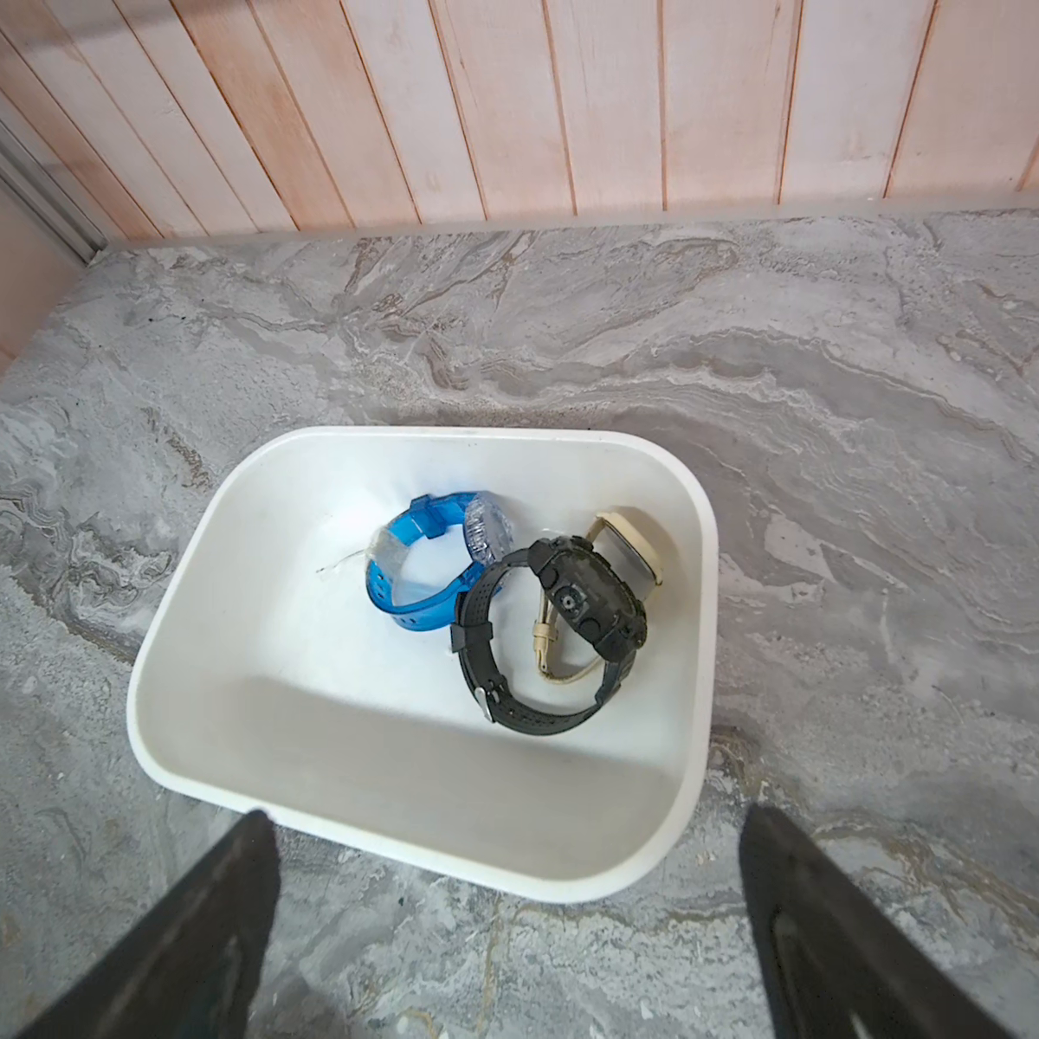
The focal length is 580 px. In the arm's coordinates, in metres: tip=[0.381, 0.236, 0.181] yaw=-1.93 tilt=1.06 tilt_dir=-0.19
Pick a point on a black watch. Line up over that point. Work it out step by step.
Black watch: pixel (598, 603)
Going straight down, the gripper lands at: (611, 877)
Offset right in the picture ≈ 0.002 m
Offset up in the picture ≈ 0.083 m
Picture right, in the arm's axes = (cos(yaw), sin(yaw)) = (cos(-1.93), sin(-1.93)) = (-0.352, -0.936)
Picture up, in the arm's axes = (-sin(yaw), cos(yaw)) = (0.936, -0.352)
Move = offset right × picture right + offset up × picture up = 0.002 × (-0.352, -0.936) + 0.083 × (0.936, -0.352) = (0.077, -0.031) m
New position = tip + move = (0.381, 0.236) + (0.077, -0.031) = (0.458, 0.205) m
Length of the move = √(0.077² + (-0.031)²) = 0.083 m
Lined up before moving (within 0.02 m)? 0.083 ≥ 0.02, so no
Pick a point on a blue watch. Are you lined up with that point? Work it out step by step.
Blue watch: pixel (472, 510)
Going straight down, the gripper lands at: (611, 877)
Offset right in the picture ≈ -0.060 m
Offset up in the picture ≈ 0.145 m
Picture right, in the arm's axes = (cos(yaw), sin(yaw)) = (cos(-1.93), sin(-1.93)) = (-0.352, -0.936)
Picture up, in the arm's axes = (-sin(yaw), cos(yaw)) = (0.936, -0.352)
Move = offset right × picture right + offset up × picture up = -0.060 × (-0.352, -0.936) + 0.145 × (0.936, -0.352) = (0.157, 0.005) m
New position = tip + move = (0.381, 0.236) + (0.157, 0.005) = (0.538, 0.241) m
Length of the move = √(0.157² + 0.005²) = 0.157 m
Lined up (within 0.02 m)? 0.157 ≥ 0.02, so no
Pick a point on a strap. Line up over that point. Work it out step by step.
Strap: pixel (472, 633)
Going straight down, the gripper lands at: (611, 877)
Offset right in the picture ≈ -0.059 m
Offset up in the picture ≈ 0.089 m
Picture right, in the arm's axes = (cos(yaw), sin(yaw)) = (cos(-1.93), sin(-1.93)) = (-0.352, -0.936)
Picture up, in the arm's axes = (-sin(yaw), cos(yaw)) = (0.936, -0.352)
Move = offset right × picture right + offset up × picture up = -0.059 × (-0.352, -0.936) + 0.089 × (0.936, -0.352) = (0.104, 0.024) m
New position = tip + move = (0.381, 0.236) + (0.104, 0.024) = (0.485, 0.260) m
Length of the move = √(0.104² + 0.024²) = 0.107 m
Lined up before moving (within 0.02 m)? 0.107 ≥ 0.02, so no
